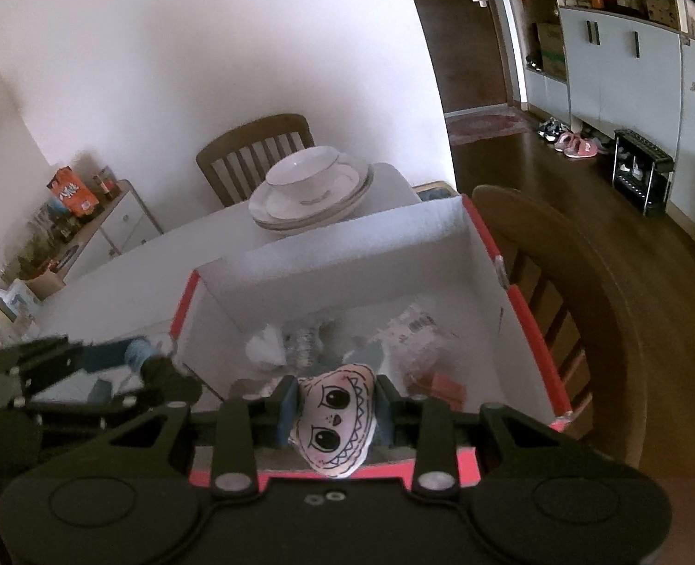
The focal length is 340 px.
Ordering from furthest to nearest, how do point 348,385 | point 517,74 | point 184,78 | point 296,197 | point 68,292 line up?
point 517,74
point 184,78
point 68,292
point 296,197
point 348,385

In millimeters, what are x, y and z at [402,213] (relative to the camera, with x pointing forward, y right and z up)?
(300, 49, 61)

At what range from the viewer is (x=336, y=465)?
0.121 m

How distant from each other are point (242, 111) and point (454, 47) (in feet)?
6.945

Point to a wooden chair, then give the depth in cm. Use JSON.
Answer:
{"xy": [575, 319], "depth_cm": 31.6}

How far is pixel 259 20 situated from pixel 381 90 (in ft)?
1.675

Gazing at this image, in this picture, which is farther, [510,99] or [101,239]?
[510,99]

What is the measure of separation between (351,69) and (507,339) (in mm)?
1144

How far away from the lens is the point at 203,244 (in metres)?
0.606

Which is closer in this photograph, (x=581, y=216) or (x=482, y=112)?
(x=581, y=216)

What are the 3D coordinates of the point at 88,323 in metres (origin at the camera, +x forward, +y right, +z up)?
(0.569, -0.543, -0.078)

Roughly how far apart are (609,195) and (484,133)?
1.120 m

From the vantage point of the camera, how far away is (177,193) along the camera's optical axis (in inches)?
51.18

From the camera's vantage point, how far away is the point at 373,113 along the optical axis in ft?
3.844

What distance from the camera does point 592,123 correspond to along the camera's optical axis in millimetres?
1646

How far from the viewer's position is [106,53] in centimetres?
83.1

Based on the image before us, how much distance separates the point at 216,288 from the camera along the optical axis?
1.157ft

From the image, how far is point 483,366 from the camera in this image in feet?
0.925
